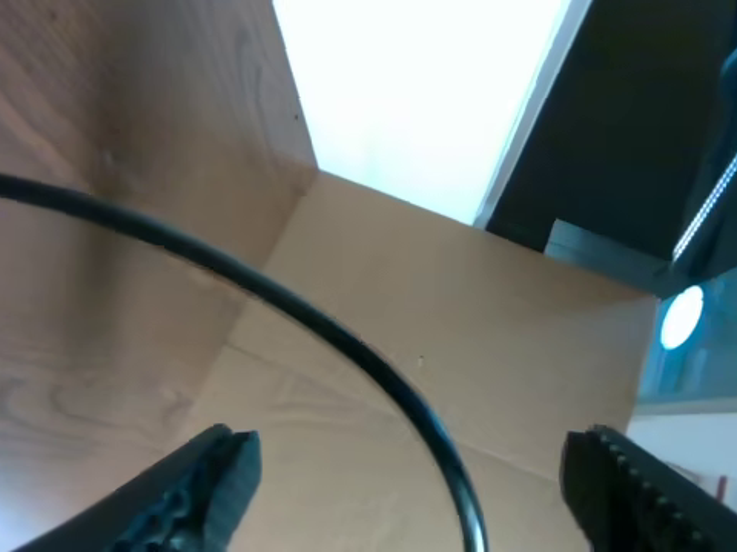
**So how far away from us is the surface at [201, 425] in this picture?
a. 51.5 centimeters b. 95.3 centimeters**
b.

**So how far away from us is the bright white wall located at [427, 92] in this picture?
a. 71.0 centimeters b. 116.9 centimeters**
a.

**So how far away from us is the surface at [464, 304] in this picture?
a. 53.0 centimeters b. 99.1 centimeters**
b.

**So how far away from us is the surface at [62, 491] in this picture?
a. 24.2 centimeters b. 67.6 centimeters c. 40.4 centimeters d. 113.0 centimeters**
b.

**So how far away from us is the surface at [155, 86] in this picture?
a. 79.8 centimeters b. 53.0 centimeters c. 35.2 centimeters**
b.

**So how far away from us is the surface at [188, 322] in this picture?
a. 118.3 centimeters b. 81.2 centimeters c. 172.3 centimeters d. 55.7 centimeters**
b.

